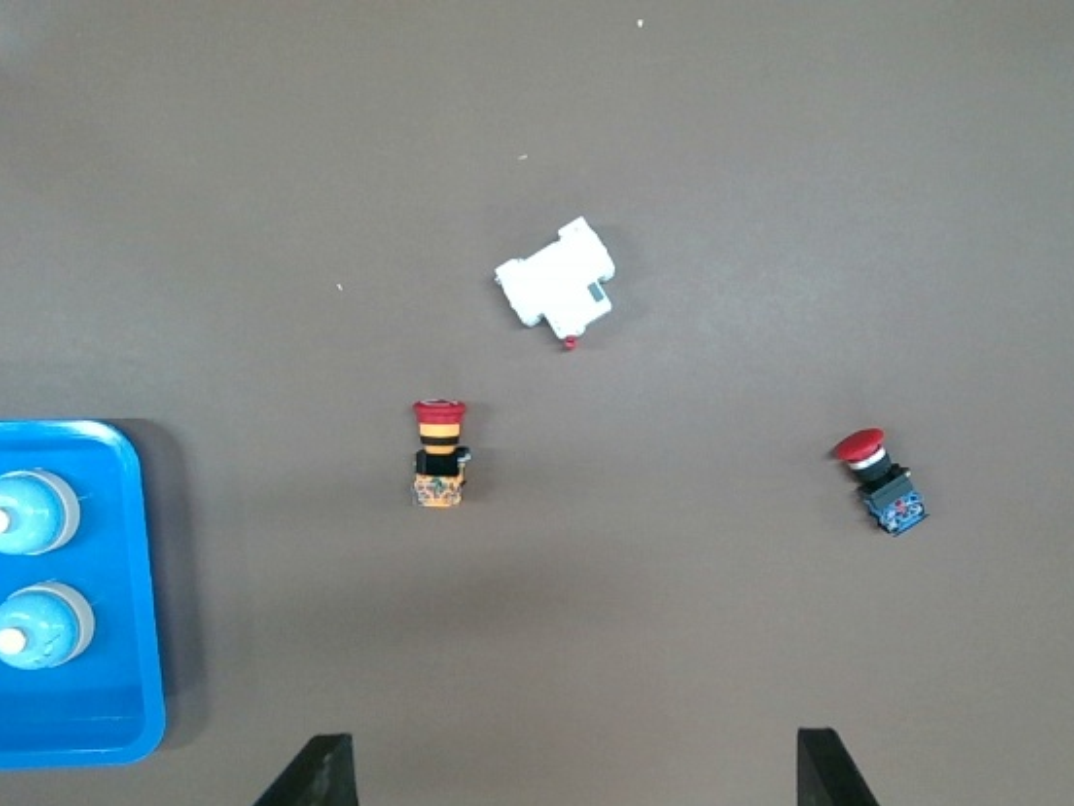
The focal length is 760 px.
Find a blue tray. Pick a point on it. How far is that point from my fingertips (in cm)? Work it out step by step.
Where the fingertips would meet: pixel (575, 744), depth ≈ 16.4 cm
Blue tray: pixel (86, 711), depth ≈ 59.2 cm
Ahead = object depth - fingertip depth = 59.2 - 16.4 = 42.8 cm
Right of the fingertips ≈ -41.7 cm
Down from the fingertips ≈ 13.2 cm
Total distance = √(ahead² + right² + down²) = √(42.8² + (-41.7)² + 13.2²) = 61.2 cm
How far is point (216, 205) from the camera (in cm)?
54.9
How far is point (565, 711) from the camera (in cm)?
60.8
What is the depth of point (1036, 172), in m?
0.565
